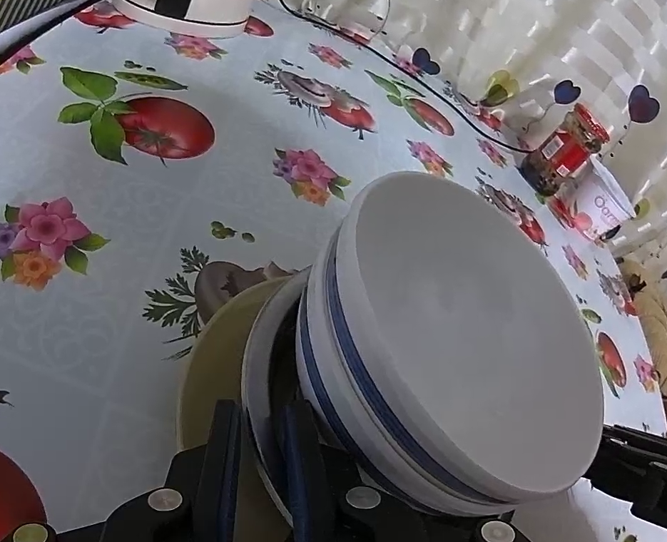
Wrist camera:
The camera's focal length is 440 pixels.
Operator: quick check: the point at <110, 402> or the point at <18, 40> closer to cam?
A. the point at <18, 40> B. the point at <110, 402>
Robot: B
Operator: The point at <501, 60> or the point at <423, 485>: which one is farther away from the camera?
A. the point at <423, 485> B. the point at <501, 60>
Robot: B
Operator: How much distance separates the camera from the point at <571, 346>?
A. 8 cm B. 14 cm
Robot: B
